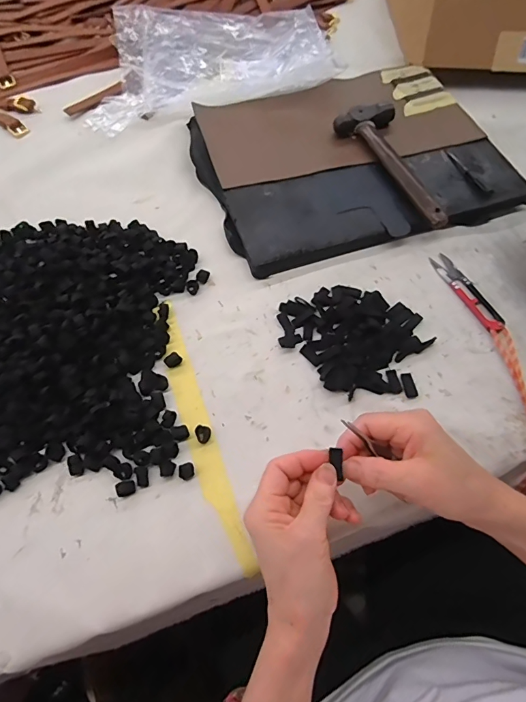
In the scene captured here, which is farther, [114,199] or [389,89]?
[389,89]

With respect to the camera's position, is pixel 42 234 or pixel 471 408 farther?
pixel 42 234

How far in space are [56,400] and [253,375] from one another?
0.175 meters

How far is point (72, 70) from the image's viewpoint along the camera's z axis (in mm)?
589

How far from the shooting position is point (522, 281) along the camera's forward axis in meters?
0.457

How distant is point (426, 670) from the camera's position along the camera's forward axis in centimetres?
36.8

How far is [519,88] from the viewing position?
62.2 cm

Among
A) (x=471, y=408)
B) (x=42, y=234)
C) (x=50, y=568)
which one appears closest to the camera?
(x=50, y=568)

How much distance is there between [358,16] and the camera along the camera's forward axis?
722mm

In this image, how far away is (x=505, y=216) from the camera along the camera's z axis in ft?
1.637

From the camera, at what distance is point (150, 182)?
20.02 inches

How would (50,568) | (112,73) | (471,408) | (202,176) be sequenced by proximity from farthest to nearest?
1. (112,73)
2. (202,176)
3. (471,408)
4. (50,568)

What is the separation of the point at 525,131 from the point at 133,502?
684 millimetres

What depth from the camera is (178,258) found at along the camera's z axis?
0.446 meters

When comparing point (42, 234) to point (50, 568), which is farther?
point (42, 234)

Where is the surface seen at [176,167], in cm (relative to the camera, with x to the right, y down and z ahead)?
(-11.0, -23.3, 52.2)

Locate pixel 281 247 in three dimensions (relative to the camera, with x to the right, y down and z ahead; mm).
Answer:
(20, -112, 443)

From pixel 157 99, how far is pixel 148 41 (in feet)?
0.413

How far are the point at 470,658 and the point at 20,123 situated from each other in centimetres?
80.2

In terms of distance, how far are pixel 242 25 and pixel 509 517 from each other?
0.724 m

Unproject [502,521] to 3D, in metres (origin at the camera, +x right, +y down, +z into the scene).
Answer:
(0.157, 0.112, 0.270)

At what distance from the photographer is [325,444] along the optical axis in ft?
1.192

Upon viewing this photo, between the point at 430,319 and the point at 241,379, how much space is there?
0.672 ft
